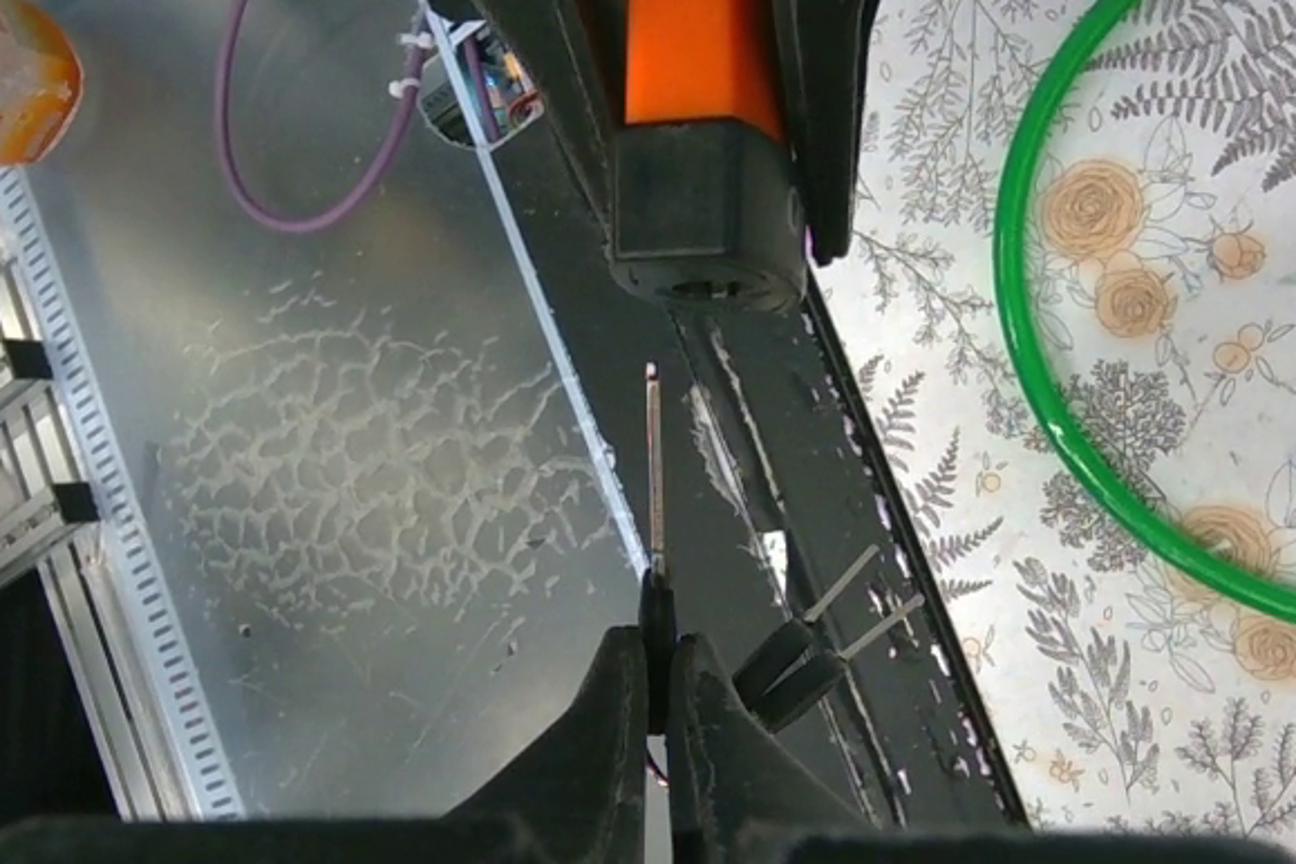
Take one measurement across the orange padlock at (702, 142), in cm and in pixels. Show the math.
Real size ≈ 2.1 cm
Endpoints: (614, 142), (786, 142)
Size in pixels = 786 − 614 = 172 px
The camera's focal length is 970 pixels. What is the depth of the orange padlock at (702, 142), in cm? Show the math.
Depth = focal length × real size / size in pixels = 970 × 2.1 / 172 = 11.8 cm
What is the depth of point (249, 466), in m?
0.597
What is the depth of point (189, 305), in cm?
60.6
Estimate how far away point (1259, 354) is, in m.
0.371
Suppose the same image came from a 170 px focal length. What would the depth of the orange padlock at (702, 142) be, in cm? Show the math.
Depth = focal length × real size / size in pixels = 170 × 2.1 / 172 = 2.1 cm
